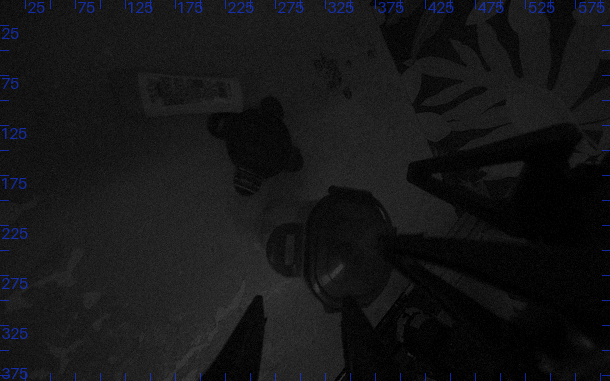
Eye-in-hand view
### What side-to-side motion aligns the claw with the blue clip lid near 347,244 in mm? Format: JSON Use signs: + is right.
{"right_mm": 32}

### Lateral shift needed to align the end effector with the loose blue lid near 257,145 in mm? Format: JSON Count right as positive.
{"right_mm": -59}

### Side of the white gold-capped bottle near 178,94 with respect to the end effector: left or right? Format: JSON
{"value": "left"}

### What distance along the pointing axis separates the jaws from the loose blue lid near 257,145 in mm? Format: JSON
{"value_mm": 209}

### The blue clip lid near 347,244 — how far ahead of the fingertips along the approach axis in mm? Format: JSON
{"value_mm": 60}

